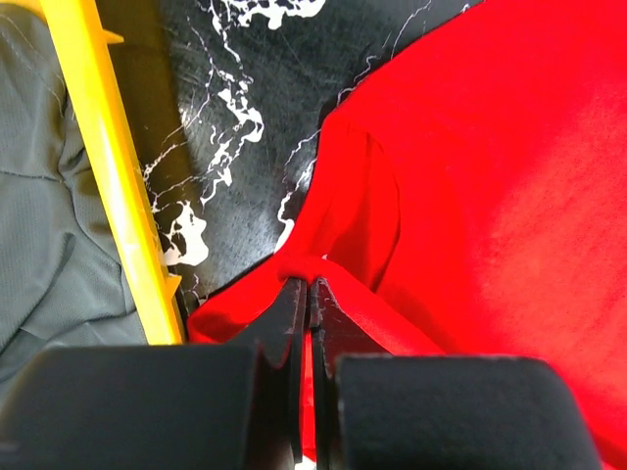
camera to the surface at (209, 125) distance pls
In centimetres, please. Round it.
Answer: I'd estimate 20 centimetres.
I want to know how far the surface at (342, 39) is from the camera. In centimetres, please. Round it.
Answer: Somewhere near 20 centimetres.
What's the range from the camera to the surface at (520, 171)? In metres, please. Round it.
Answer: Roughly 0.23 metres.
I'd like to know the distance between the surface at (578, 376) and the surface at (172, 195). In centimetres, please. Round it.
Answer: Approximately 33 centimetres.
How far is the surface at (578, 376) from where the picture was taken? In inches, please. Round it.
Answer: 12 inches from the camera.
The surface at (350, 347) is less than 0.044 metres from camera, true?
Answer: nope
